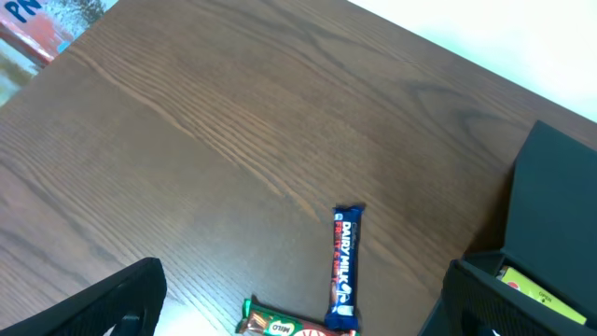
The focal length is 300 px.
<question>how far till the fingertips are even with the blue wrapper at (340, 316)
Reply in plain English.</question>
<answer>Projected onto the approach axis, the distance from the fingertips to the blue wrapper at (340, 316) comes to 16.9 cm.</answer>
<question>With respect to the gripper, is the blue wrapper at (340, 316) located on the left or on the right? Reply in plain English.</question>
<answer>For alignment with the blue wrapper at (340, 316), the direction of travel is right.</answer>
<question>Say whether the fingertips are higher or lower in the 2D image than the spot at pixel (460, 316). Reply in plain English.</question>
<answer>In the 2D image, the fingertips appear higher than the spot at pixel (460, 316).</answer>
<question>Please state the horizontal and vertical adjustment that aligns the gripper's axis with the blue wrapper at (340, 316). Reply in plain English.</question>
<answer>Aligning the claw with the blue wrapper at (340, 316) in the end effector's frame takes 4.7 cm right and 23.9 cm down.</answer>
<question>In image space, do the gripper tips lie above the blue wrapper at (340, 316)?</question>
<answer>Yes.</answer>
